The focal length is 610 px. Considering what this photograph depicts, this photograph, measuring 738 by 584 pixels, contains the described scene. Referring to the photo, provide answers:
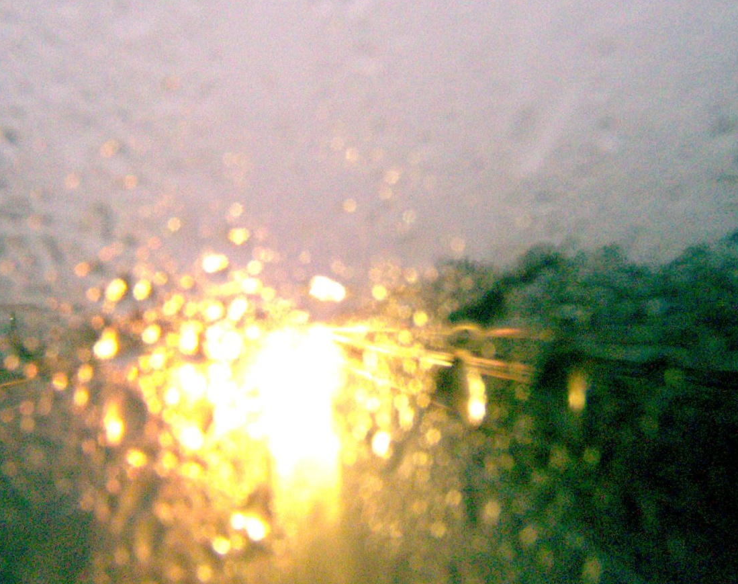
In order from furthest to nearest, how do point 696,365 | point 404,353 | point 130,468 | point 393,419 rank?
point 404,353 → point 393,419 → point 130,468 → point 696,365

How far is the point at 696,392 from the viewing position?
21.5ft

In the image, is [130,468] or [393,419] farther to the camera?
[393,419]

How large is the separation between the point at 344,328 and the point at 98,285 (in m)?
29.0

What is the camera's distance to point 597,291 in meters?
65.1

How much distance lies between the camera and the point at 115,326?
57.0 meters

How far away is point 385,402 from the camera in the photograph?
519 inches

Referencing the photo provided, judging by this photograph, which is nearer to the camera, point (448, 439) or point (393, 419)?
point (448, 439)

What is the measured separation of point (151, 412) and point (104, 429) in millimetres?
2135

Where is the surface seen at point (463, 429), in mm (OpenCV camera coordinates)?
(1370, 2138, 9650)

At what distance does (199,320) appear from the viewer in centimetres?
6973

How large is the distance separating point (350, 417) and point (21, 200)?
18.7 metres

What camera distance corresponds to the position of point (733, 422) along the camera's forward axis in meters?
5.50

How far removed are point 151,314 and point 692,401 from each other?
6080 centimetres

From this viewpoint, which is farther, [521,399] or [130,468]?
[521,399]

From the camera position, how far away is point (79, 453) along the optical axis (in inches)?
312

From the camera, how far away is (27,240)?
2396 centimetres

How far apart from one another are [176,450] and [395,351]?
1325 cm

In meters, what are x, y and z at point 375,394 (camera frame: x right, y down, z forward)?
(0.03, 2.48, 14.73)

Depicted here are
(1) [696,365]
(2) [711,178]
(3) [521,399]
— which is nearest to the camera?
(1) [696,365]

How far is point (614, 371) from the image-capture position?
888 cm

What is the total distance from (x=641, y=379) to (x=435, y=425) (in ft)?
10.5

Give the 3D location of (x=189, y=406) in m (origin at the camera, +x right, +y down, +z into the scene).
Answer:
(-3.97, 2.50, 12.71)
